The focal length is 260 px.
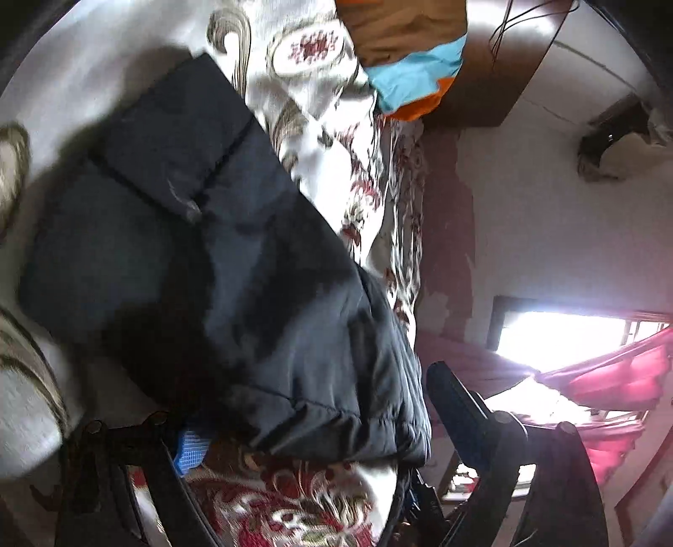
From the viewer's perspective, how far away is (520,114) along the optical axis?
2.838ft

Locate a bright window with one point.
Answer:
[559,336]

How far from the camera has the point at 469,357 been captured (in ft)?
4.054

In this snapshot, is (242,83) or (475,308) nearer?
(242,83)

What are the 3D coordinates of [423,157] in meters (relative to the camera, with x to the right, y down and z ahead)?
(0.470, -0.700, 1.158)

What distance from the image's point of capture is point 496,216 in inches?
43.32

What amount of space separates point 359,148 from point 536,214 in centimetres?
127.3

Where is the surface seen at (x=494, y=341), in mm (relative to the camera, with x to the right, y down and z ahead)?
(887, 273, 1208)

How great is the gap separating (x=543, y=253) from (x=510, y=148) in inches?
23.27

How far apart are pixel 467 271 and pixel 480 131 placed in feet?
2.541

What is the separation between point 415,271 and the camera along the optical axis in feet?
3.196

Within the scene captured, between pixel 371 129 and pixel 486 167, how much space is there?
3.601ft

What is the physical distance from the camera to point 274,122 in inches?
4.94

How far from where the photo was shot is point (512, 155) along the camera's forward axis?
98.6cm

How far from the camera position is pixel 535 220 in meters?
1.020

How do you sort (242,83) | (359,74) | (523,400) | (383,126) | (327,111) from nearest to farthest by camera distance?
(242,83)
(327,111)
(359,74)
(383,126)
(523,400)

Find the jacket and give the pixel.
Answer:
(210, 252)

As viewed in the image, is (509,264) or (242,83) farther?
(509,264)

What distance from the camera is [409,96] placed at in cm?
43.3
